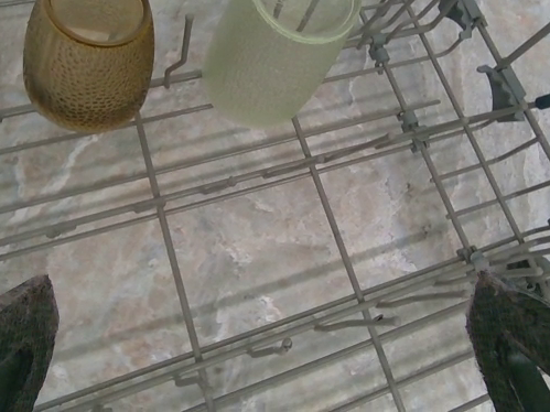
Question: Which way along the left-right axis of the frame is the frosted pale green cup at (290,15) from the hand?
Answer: right

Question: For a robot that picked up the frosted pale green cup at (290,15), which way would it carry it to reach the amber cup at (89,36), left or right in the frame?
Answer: left

